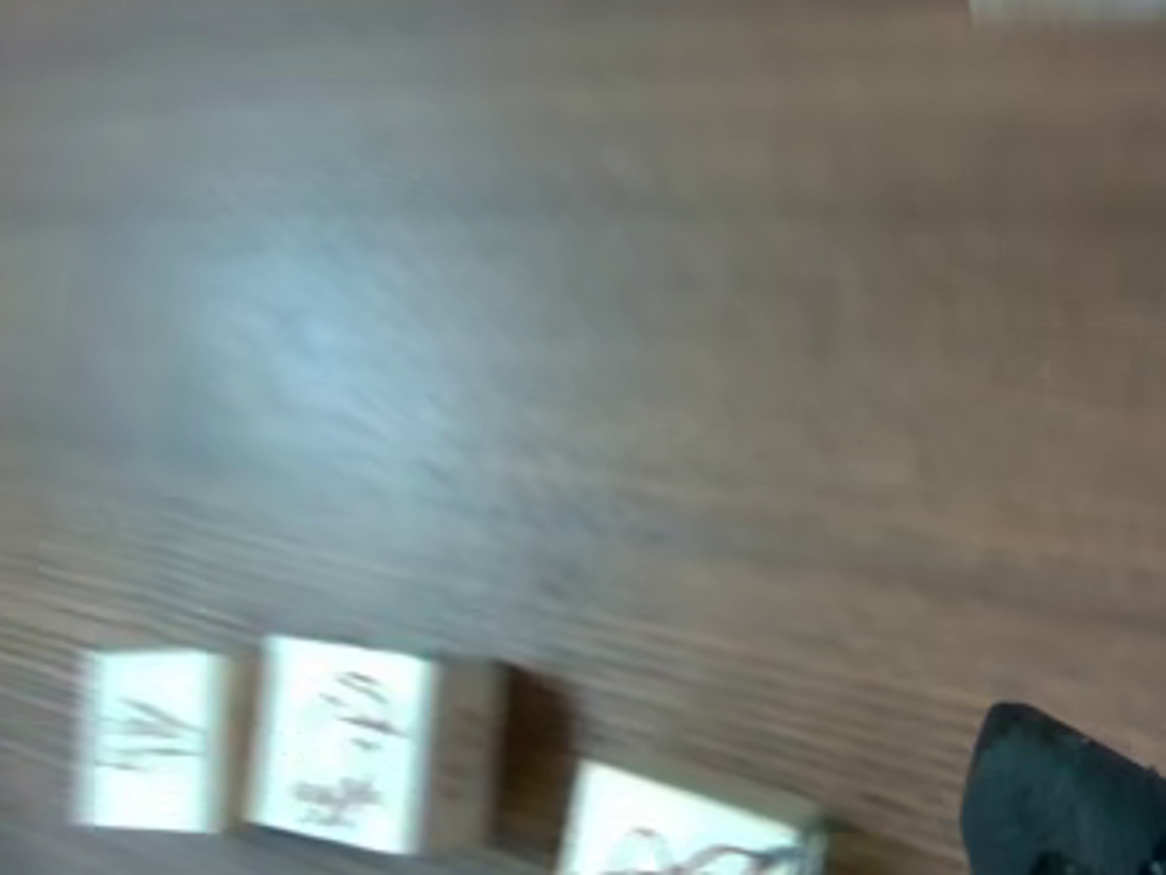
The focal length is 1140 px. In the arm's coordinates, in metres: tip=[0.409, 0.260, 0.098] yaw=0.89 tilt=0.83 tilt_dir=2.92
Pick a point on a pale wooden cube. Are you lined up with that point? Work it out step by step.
Pale wooden cube: pixel (169, 694)
Spot straight below the gripper: (698, 724)
Error right in the picture ≈ -0.086 m
Error up in the picture ≈ 0.004 m
Picture right, in the arm's axes = (cos(yaw), sin(yaw)) = (cos(0.89), sin(0.89)) = (0.629, 0.777)
Picture up, in the arm's axes = (-sin(yaw), cos(yaw)) = (-0.777, 0.629)
Move = error right × picture right + error up × picture up = -0.086 × (0.629, 0.777) + 0.004 × (-0.777, 0.629) = (-0.057, -0.064) m
Goal = tip + move = (0.409, 0.260) + (-0.057, -0.064) = (0.352, 0.196) m
Length of the move = √((-0.057)² + (-0.064)²) = 0.086 m
Lined up (within 0.02 m)? 0.086 ≥ 0.02, so no
